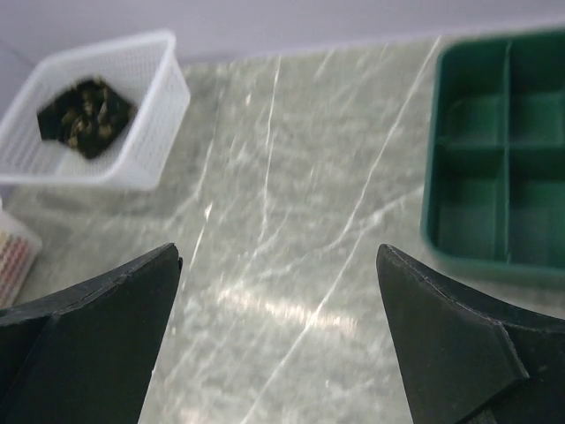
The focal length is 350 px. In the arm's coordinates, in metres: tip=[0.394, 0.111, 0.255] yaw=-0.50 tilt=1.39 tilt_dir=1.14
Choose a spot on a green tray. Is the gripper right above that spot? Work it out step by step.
Green tray: at (507, 140)
Where the gripper would land: (375, 336)
Gap right in the picture ≈ 0.146 m
Gap up in the picture ≈ 0.145 m
Picture right, in the arm's axes = (cos(yaw), sin(yaw)) = (cos(-0.50), sin(-0.50)) = (0.878, -0.479)
Picture up, in the arm's axes = (-sin(yaw), cos(yaw)) = (0.479, 0.878)
Move = gap right × picture right + gap up × picture up = 0.146 × (0.878, -0.479) + 0.145 × (0.479, 0.878) = (0.198, 0.057) m
Target = tip + move = (0.394, 0.111) + (0.198, 0.057) = (0.592, 0.168) m
Distance to move = √(0.198² + 0.057²) = 0.206 m
Lined up (within 0.02 m)? 0.206 ≥ 0.02, so no
